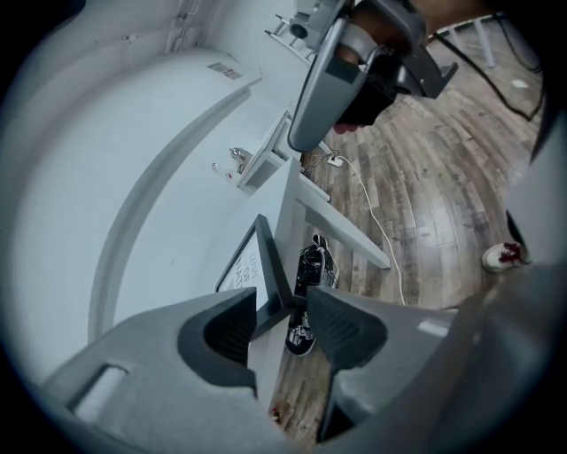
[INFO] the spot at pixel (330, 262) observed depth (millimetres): 880
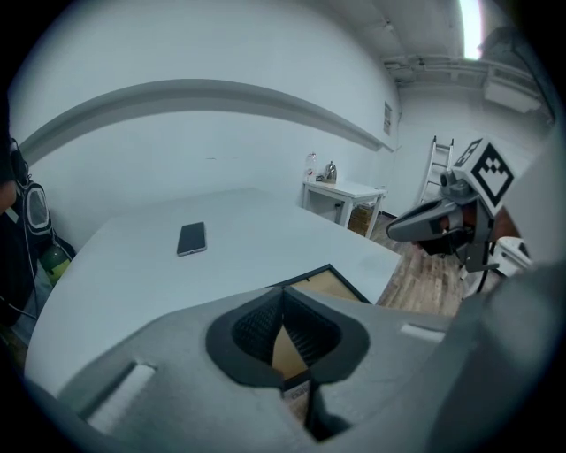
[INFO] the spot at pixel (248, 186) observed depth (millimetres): 1029
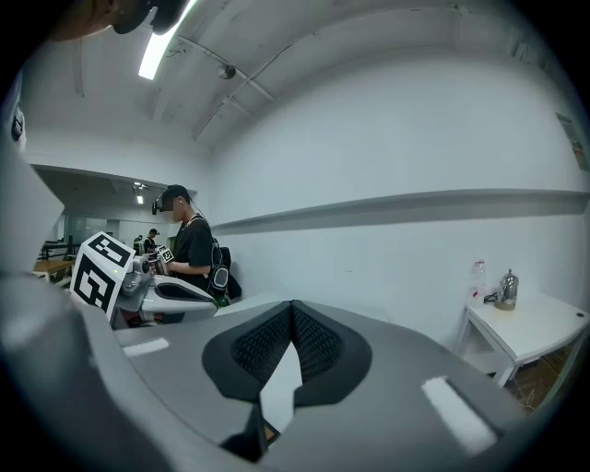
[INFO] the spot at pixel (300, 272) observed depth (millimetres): 1193
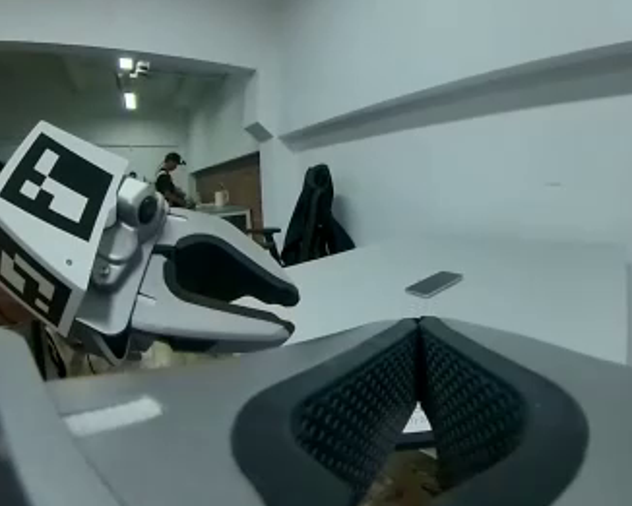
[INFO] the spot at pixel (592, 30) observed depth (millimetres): 472
